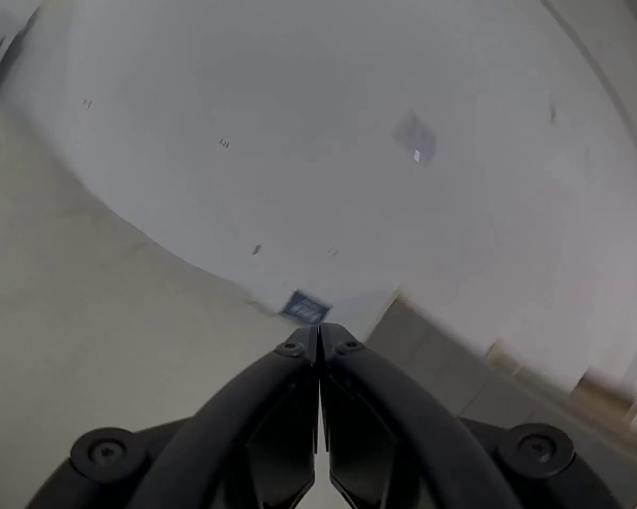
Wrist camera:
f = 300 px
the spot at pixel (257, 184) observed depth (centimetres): 114.0
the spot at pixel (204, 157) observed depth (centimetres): 107.7
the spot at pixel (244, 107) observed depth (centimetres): 106.0
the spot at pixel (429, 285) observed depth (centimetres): 137.7
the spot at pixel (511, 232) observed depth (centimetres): 142.1
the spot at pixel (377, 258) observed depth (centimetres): 129.9
